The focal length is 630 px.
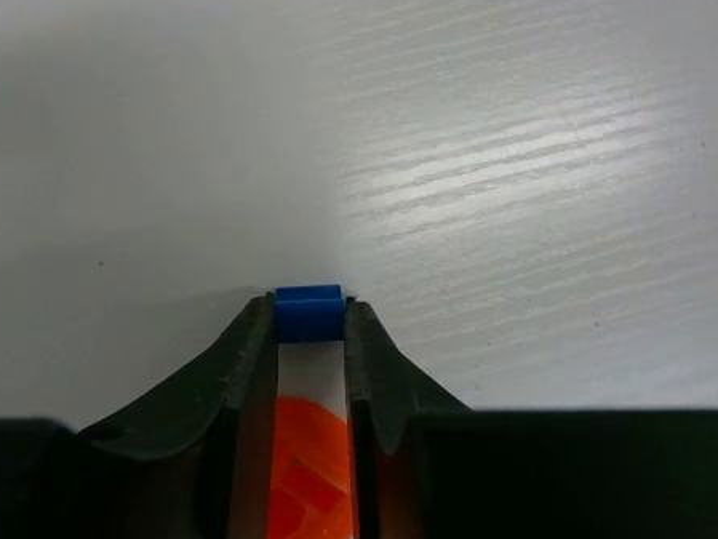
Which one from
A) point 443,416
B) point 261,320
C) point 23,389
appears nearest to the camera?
point 443,416

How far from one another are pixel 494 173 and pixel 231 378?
0.087 metres

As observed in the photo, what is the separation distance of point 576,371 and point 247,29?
0.117m

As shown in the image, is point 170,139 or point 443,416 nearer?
point 443,416

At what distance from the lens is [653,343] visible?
0.543ft

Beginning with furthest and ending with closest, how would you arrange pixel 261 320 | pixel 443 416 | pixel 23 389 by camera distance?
pixel 23 389 > pixel 261 320 > pixel 443 416

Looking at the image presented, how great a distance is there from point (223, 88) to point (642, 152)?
4.08 inches

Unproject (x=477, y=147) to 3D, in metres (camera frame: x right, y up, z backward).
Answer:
(0.028, 0.029, -0.151)

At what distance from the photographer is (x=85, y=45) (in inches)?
5.31

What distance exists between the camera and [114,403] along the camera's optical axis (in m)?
0.150

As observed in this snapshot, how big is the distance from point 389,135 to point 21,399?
0.351 feet

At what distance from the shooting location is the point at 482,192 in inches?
6.01

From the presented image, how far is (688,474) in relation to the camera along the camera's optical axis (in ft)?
0.109

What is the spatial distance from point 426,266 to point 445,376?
0.094 feet

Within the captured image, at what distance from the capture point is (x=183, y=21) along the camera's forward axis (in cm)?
13.7

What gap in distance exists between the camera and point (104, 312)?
146mm

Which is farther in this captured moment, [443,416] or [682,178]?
[682,178]

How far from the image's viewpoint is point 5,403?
0.146m

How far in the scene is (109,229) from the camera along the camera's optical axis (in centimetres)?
14.3

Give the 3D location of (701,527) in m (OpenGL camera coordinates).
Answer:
(0.017, -0.013, -0.032)

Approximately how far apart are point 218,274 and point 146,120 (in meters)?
0.039

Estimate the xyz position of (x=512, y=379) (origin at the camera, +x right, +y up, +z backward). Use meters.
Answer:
(0.039, -0.028, -0.162)
